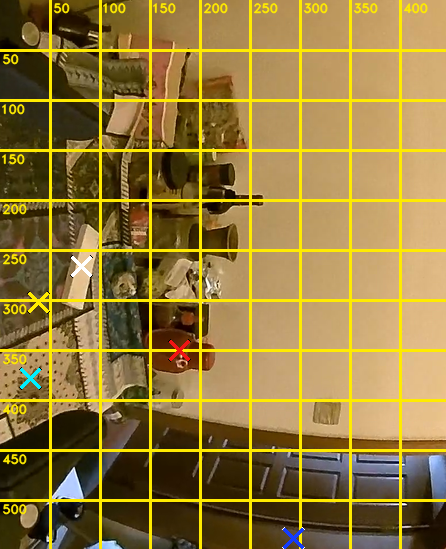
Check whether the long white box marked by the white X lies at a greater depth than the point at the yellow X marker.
yes
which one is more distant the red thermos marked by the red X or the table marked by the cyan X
the red thermos
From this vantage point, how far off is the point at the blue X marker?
134.0 centimeters
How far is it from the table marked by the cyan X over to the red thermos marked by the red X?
35.2 centimeters
